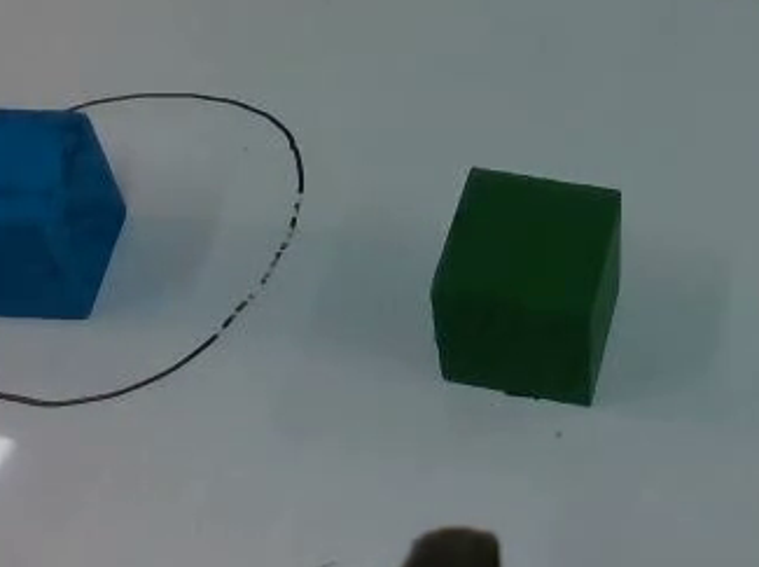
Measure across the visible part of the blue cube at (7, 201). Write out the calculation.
Physical size: about 6.6 cm
Edge pixels: (2, 316), (11, 111)
Apparent size = sqrt((11 - 2)^2 + (316 - 111)^2) = 205 px
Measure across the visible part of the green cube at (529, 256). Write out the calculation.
Physical size: about 6.7 cm
Edge pixels: (508, 394), (542, 179)
Apparent size = sqrt((542 - 508)^2 + (394 - 179)^2) = 218 px
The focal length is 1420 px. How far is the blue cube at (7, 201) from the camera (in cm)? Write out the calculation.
Distance from the camera = focal length * physical size / apparent size = 1420 * 6.6 / 205 = 45.7 cm
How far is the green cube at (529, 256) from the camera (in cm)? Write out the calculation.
Distance from the camera = focal length * physical size / apparent size = 1420 * 6.7 / 218 = 43.6 cm
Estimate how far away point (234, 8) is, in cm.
56.9
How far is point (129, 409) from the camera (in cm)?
44.2
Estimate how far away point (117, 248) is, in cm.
48.6
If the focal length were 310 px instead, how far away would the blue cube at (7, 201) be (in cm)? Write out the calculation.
Distance from the camera = focal length * physical size / apparent size = 310 * 6.6 / 205 = 10.0 cm
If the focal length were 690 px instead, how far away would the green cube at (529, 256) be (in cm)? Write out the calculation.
Distance from the camera = focal length * physical size / apparent size = 690 * 6.7 / 218 = 21.2 cm
